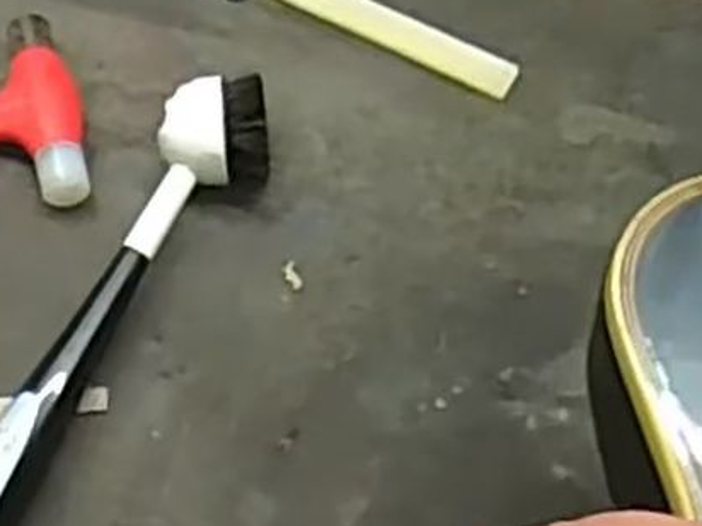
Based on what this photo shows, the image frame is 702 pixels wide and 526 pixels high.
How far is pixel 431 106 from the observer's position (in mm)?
364

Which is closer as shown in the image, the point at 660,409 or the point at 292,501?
the point at 660,409

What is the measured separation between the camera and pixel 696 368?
217 mm

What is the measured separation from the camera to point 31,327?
0.33 m

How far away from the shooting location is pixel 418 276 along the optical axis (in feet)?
1.11

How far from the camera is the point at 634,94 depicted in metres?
0.36

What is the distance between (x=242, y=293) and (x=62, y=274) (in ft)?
0.15

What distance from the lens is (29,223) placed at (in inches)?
13.60

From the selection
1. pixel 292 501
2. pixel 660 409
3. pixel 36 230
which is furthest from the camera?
pixel 36 230

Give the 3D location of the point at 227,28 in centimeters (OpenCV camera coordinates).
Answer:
(-3.5, -6.6, 37.6)

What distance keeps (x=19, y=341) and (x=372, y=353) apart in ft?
0.29

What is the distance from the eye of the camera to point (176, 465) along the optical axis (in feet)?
1.04

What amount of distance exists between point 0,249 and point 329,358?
3.55 inches

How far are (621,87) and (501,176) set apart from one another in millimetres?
42

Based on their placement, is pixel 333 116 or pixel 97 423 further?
pixel 333 116

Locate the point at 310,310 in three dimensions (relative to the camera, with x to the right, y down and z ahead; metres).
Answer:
(-0.010, 0.012, 0.335)

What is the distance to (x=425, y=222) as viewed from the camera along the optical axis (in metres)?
0.35

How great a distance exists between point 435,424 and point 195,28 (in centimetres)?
13.4

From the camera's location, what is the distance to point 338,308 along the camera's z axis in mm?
335

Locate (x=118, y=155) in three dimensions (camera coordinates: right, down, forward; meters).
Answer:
(-0.062, -0.029, 0.355)

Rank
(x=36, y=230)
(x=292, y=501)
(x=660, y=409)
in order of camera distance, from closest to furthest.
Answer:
1. (x=660, y=409)
2. (x=292, y=501)
3. (x=36, y=230)
